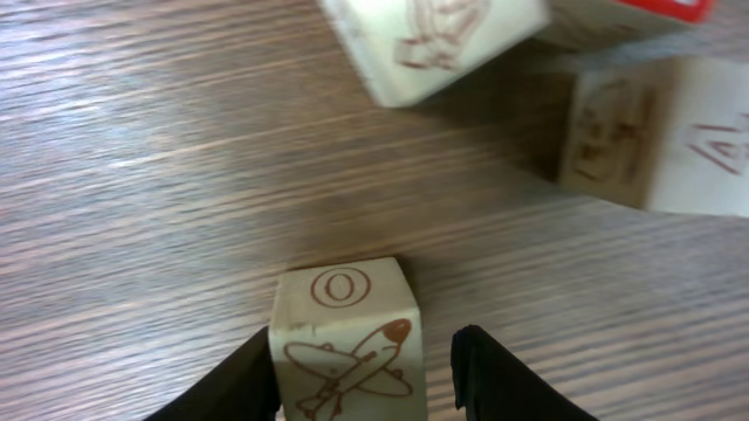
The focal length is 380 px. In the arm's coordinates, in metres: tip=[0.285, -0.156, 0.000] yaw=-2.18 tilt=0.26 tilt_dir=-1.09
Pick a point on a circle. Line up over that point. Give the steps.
Circle: pixel (342, 285)
Spot straight below the gripper: (372, 345)
Offset right in the image ≈ -0.006 m
Offset up in the image ≈ 0.016 m
Image right, in the arm's axes = (cos(yaw), sin(yaw)) = (cos(-2.18), sin(-2.18)) = (-0.572, -0.820)
Image up, in the arm's axes = (-sin(yaw), cos(yaw)) = (0.820, -0.572)
Move = offset right × image right + offset up × image up = -0.006 × (-0.572, -0.820) + 0.016 × (0.820, -0.572) = (0.017, -0.004) m
New position = tip + move = (0.285, -0.156) + (0.017, -0.004) = (0.302, -0.160) m
Length of the move = √(0.017² + (-0.004)²) = 0.017 m
Lined up before moving (within 0.02 m)? 0.017 < 0.02, so yes
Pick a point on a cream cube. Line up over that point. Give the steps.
Cream cube: pixel (597, 23)
Spot straight below the gripper: (372, 345)
Offset right in the image ≈ 0.044 m
Offset up in the image ≈ 0.075 m
Image right, in the arm's axes = (cos(yaw), sin(yaw)) = (cos(-2.18), sin(-2.18)) = (-0.572, -0.820)
Image up, in the arm's axes = (-sin(yaw), cos(yaw)) = (0.820, -0.572)
Move = offset right × image right + offset up × image up = 0.044 × (-0.572, -0.820) + 0.075 × (0.820, -0.572) = (0.036, -0.079) m
New position = tip + move = (0.285, -0.156) + (0.036, -0.079) = (0.321, -0.235) m
Length of the move = √(0.036² + (-0.079)²) = 0.087 m
Lined up before moving (within 0.02 m)? 0.087 ≥ 0.02, so no
